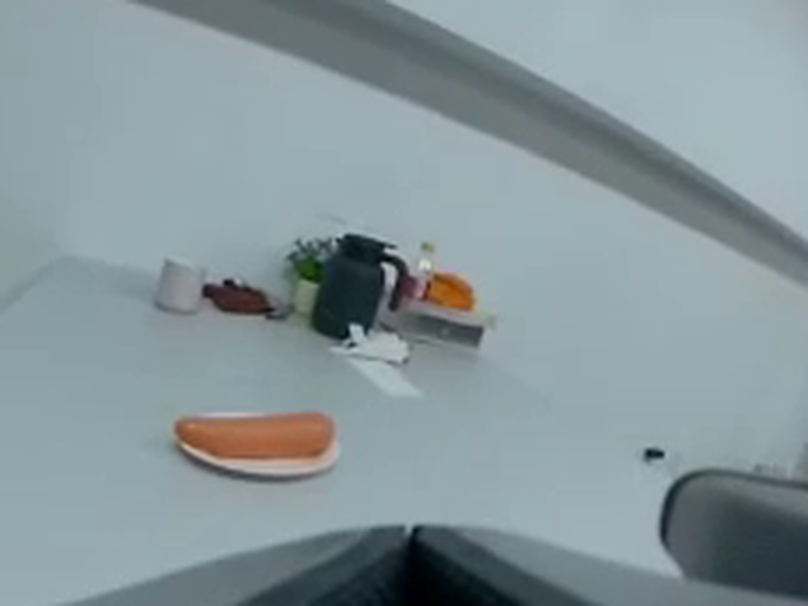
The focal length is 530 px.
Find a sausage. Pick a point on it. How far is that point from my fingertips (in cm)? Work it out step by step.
Where the fingertips would meet: pixel (428, 509), depth ~ 11.0 cm
Sausage: pixel (253, 439), depth ~ 48.7 cm
Ahead = object depth - fingertip depth = 48.7 - 11.0 = 37.7 cm
Right of the fingertips ~ -14.2 cm
Down from the fingertips ~ 11.4 cm
Straight-line distance = sqrt(ahead**2 + right**2 + down**2) = sqrt(37.7**2 + (-14.2)**2 + 11.4**2) = 41.9 cm
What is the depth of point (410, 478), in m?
0.565
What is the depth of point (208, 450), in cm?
47.2
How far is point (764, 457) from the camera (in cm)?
251.8
